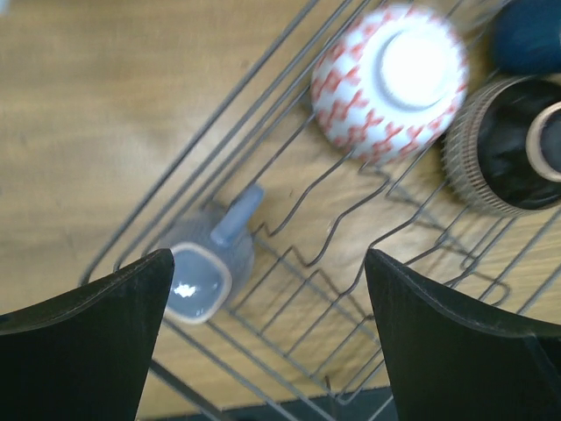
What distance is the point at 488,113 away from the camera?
0.25 meters

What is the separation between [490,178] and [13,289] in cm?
39.7

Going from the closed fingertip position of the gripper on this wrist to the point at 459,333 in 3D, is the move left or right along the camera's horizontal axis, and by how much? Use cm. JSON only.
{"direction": "right", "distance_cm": 4.4}

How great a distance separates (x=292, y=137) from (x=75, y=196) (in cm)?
19.0

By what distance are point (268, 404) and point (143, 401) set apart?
0.378 ft

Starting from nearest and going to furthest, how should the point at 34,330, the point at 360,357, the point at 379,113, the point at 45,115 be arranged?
the point at 34,330, the point at 379,113, the point at 45,115, the point at 360,357

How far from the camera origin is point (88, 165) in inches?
11.24

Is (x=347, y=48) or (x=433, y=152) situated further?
(x=433, y=152)

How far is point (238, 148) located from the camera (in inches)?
11.51

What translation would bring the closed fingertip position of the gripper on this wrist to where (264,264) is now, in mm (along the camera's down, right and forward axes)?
(25, -10, 155)

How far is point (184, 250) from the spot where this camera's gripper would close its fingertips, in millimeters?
62

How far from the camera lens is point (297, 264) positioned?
1.010ft

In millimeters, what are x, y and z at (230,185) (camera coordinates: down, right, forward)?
(-25, -45, 296)

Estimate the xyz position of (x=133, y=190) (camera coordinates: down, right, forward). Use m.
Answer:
(-0.020, -0.127, 0.291)

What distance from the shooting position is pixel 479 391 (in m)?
0.07

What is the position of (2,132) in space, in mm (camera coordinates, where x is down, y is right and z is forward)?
(-67, -229, 277)

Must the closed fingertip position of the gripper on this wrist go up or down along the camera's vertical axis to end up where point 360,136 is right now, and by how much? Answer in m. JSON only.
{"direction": "up", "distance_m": 0.075}

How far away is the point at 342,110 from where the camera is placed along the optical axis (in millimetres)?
240

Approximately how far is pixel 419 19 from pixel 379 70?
47mm

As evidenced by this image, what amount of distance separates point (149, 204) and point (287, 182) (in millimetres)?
120

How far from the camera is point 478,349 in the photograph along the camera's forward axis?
0.212 ft

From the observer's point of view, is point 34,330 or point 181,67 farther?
point 181,67

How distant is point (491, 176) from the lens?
0.25m

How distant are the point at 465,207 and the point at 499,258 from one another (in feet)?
0.20

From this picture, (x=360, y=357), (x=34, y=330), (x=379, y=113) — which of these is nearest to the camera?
(x=34, y=330)

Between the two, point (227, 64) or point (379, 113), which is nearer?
point (379, 113)

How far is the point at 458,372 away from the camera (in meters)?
0.07
